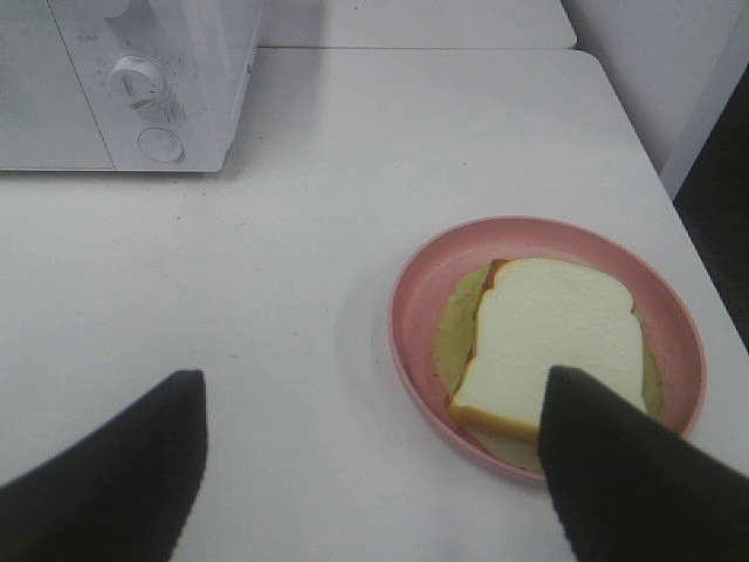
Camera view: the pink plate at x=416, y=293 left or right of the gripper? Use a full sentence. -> To center on the pink plate at x=416, y=293, the arm must translate right.
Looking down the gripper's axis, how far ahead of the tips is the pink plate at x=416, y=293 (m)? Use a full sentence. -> Looking down the gripper's axis, the fingertips are behind the pink plate at x=416, y=293 by 0.294 m.
